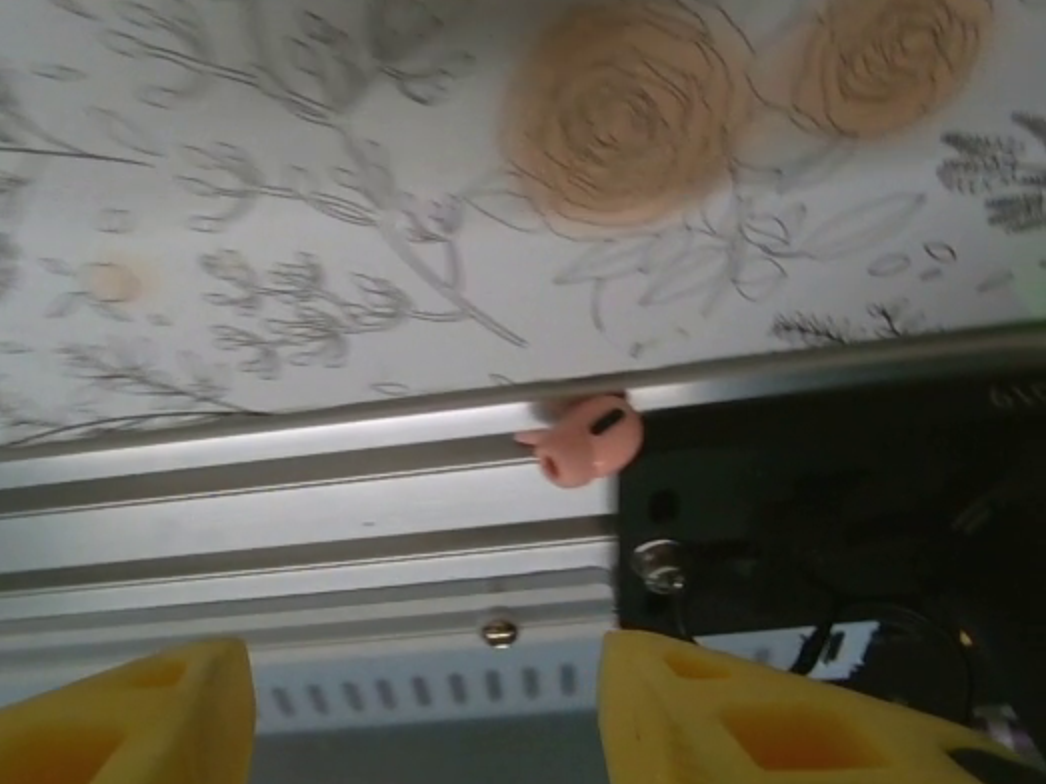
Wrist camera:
**If this photo were flipped horizontally, left to right, would the black bracket be on the right or left side of the loose earbud at x=579, y=439?
(A) right (B) left**
(B)

**If the photo were cut along a vertical line running between the loose earbud at x=579, y=439 and the black bracket, which piece would hold the loose earbud at x=579, y=439, the left or right one?
(A) left (B) right**
(A)

